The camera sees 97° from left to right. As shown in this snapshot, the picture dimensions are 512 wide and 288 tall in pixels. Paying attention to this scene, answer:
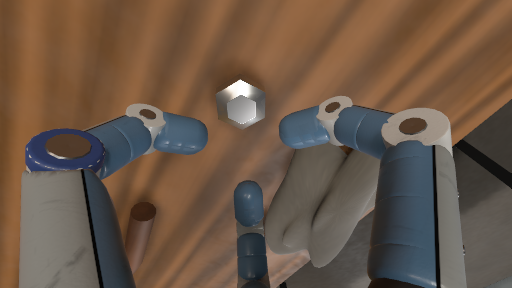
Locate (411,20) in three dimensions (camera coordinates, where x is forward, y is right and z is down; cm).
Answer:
(15.5, 10.7, -8.5)

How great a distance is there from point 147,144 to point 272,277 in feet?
1.176

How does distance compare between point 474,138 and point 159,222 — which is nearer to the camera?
point 159,222

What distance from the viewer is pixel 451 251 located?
47mm

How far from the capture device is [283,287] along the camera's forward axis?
83.90 inches

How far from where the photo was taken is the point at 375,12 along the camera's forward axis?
0.150 m

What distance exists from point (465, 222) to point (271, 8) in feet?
8.099

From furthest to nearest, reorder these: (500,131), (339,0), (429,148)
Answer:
1. (500,131)
2. (339,0)
3. (429,148)

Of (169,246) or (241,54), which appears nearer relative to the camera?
(241,54)

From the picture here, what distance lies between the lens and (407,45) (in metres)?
0.165

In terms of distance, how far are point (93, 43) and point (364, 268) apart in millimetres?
2624

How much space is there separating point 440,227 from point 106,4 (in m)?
0.186

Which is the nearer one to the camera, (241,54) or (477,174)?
(241,54)

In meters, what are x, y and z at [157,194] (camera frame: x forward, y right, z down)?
(0.233, -0.102, 0.052)

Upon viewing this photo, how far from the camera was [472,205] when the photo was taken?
1.679 metres

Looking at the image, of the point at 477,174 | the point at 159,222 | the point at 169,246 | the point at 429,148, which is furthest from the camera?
the point at 477,174

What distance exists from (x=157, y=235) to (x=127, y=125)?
23.6 centimetres

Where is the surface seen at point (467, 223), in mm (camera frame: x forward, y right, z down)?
(1825, 1709, 642)

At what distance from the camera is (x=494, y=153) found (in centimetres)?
136.9

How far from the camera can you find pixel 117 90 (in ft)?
0.545

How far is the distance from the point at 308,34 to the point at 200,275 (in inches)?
13.94

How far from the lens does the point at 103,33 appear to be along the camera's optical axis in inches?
5.67

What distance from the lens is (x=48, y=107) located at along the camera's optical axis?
169 mm
